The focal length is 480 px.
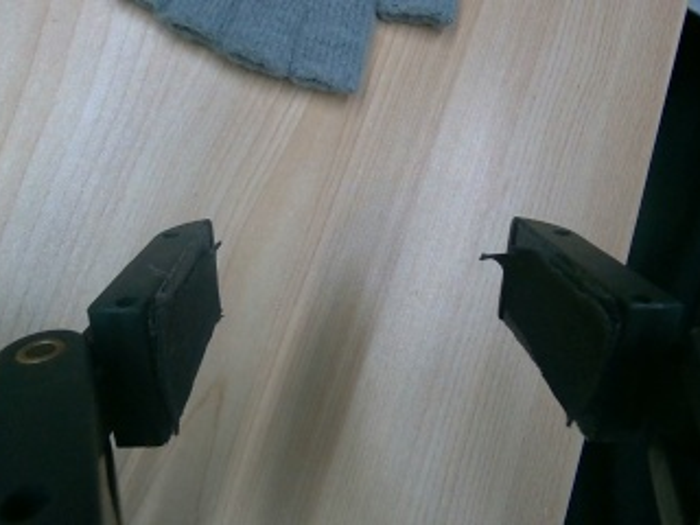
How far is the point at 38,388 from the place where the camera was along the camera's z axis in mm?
61

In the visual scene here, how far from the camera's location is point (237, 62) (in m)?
0.16

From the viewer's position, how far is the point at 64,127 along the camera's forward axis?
153 mm

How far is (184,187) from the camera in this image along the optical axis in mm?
156

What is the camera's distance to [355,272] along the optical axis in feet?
0.53

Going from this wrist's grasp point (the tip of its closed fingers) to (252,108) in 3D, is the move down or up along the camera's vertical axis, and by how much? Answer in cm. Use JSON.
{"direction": "up", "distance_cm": 4.9}

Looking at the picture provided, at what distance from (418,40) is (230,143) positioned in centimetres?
8.0

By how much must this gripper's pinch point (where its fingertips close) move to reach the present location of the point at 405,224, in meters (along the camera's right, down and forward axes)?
(0.019, -0.009, 0.060)

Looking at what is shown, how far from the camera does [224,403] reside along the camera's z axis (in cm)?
15.0

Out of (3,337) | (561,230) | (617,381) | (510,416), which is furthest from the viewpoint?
(510,416)

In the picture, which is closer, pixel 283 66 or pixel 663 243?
pixel 283 66

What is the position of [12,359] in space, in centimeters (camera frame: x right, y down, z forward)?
(-4.9, 1.4, 6.6)

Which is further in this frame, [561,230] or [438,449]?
[438,449]

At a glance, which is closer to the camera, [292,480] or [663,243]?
[292,480]

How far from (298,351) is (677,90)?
18.7 centimetres

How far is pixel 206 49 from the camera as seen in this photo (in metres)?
0.16

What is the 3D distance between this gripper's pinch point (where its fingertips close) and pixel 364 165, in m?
0.07

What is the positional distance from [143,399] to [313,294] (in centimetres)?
8.8

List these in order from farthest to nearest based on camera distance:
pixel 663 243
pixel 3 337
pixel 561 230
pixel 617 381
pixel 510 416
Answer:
pixel 663 243 > pixel 510 416 > pixel 3 337 > pixel 561 230 > pixel 617 381

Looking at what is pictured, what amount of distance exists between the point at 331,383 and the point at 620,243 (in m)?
0.12

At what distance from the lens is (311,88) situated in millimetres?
168

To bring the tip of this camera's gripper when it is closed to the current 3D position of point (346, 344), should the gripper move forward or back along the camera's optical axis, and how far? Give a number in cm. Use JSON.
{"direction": "forward", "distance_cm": 5.1}

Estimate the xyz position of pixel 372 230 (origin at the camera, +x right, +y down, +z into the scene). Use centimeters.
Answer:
(0.8, -1.1, 16.5)

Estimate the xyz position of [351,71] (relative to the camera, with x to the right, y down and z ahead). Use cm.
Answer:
(0.0, -6.6, 16.4)

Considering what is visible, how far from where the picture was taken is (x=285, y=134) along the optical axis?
164mm

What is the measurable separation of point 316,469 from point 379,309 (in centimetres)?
5.5

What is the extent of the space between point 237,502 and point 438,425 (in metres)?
0.07
